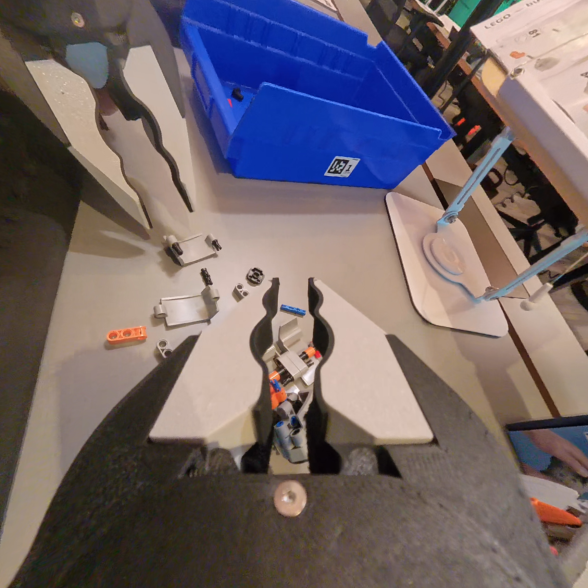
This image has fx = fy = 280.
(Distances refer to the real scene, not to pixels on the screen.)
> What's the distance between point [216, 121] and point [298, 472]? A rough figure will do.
13 inches
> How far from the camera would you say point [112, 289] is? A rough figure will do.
8 inches
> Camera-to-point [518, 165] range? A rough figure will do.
64 inches
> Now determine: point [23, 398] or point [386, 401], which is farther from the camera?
Point [23, 398]
